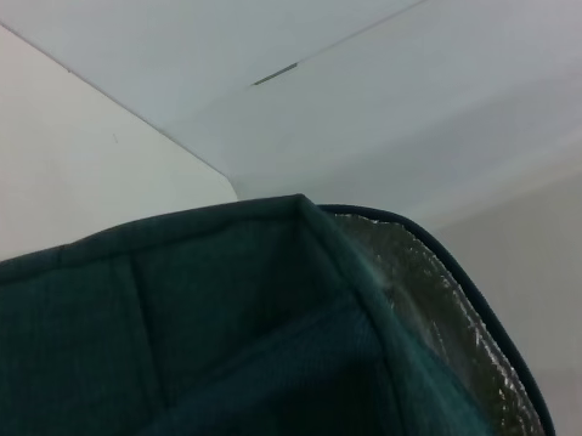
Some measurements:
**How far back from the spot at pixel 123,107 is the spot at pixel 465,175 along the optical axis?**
~0.555 meters

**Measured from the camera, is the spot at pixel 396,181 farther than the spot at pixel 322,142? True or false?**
True

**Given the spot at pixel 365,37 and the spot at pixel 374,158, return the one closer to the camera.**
The spot at pixel 365,37

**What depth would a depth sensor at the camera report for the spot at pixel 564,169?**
~1.358 meters

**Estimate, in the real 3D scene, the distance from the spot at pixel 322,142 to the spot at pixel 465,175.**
~0.409 meters

